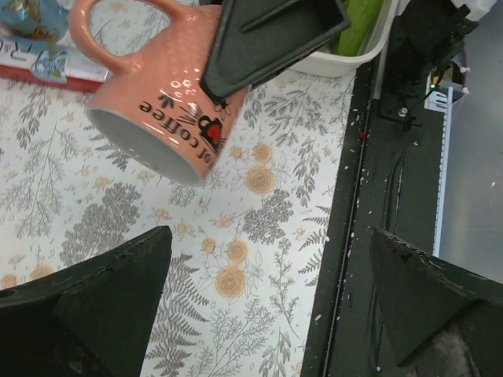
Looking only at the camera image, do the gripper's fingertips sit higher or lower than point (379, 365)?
higher
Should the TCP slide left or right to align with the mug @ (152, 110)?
left
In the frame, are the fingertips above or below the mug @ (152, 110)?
below
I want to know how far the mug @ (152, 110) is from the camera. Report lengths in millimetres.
149 mm
